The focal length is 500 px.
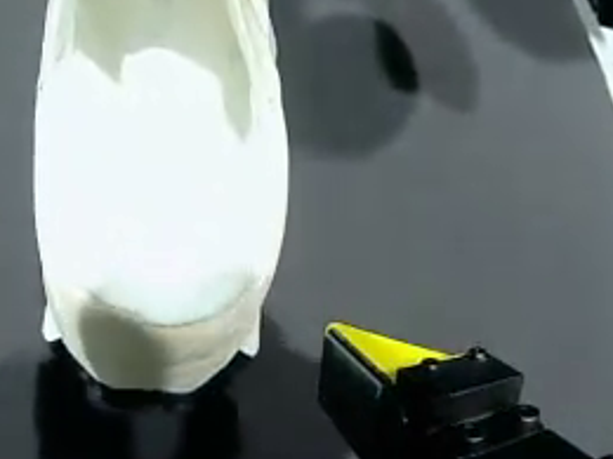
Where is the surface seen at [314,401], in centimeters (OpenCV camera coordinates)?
(0.7, 8.0, 22.4)

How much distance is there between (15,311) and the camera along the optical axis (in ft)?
0.637

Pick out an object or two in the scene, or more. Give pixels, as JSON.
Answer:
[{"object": "shoe", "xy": [161, 111]}]

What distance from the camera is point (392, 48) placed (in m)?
0.295

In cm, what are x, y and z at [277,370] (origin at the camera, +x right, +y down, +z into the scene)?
(-1.1, 6.4, 22.3)

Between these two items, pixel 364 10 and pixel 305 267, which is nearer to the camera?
pixel 305 267

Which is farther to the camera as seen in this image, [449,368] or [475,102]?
[475,102]

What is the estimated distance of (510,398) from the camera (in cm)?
7.8

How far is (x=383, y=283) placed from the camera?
24.9 cm

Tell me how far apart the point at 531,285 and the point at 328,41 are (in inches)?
7.47

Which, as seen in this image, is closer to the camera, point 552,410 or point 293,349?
point 293,349

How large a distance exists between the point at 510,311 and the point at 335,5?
21.2cm

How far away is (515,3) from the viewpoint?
354mm

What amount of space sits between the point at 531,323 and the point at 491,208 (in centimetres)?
7.2

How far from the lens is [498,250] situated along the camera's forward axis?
276 millimetres

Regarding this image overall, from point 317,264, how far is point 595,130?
0.842 ft

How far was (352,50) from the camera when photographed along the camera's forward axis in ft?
0.938

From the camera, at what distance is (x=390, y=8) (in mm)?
307
